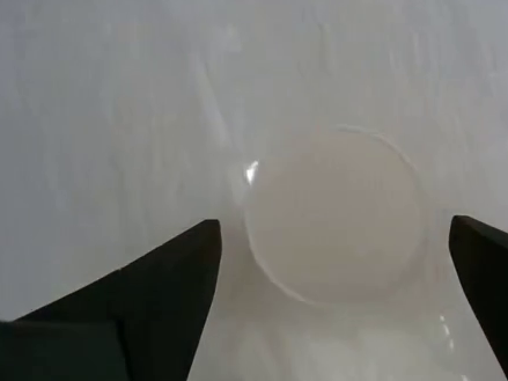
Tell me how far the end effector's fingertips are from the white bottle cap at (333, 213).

1.6 cm

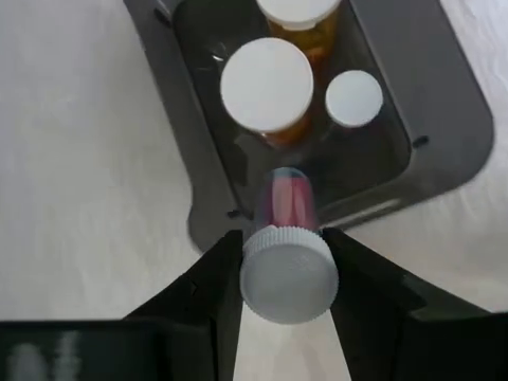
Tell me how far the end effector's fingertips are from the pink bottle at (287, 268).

2.4 cm

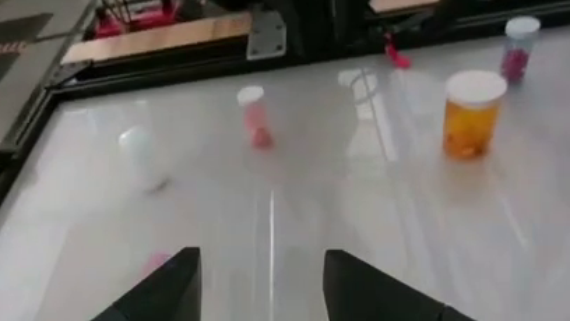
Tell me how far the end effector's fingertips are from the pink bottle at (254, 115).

35.3 cm

